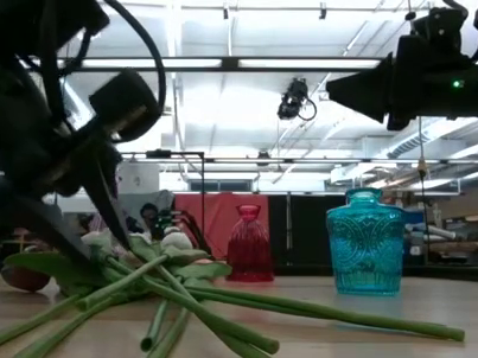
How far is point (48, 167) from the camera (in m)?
0.283
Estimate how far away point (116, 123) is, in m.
0.282
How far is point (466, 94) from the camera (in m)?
0.412
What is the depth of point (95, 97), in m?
0.258
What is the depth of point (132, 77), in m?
0.255
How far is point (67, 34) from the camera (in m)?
0.286
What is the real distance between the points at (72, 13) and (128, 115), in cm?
8.1
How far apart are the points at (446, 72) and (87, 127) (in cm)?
39.2
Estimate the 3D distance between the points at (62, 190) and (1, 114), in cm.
9.9
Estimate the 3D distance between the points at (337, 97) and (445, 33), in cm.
13.2
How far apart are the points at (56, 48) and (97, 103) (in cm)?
7.4
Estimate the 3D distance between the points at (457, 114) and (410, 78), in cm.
9.9
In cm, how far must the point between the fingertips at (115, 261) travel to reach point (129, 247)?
1.7
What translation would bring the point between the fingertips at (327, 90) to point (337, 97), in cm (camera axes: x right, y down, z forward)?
1.7, 0.5, 1.3
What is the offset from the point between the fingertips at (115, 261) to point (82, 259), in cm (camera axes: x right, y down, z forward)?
-2.2, -0.3, -0.7
